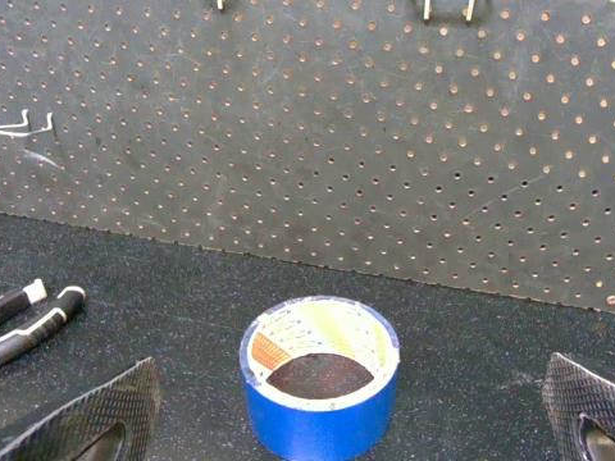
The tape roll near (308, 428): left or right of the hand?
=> left
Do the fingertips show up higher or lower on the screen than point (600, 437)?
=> higher
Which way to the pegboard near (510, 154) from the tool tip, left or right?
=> right
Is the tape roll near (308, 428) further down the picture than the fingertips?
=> yes
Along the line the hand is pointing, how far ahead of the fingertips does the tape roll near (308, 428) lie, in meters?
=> about 0.072m
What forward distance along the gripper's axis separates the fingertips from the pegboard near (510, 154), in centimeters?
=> about 23.3cm
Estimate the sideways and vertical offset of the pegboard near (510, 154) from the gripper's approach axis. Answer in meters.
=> right by 0.113m, down by 0.022m
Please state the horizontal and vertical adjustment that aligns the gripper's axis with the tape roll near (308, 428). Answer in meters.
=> left by 0.025m, down by 0.120m
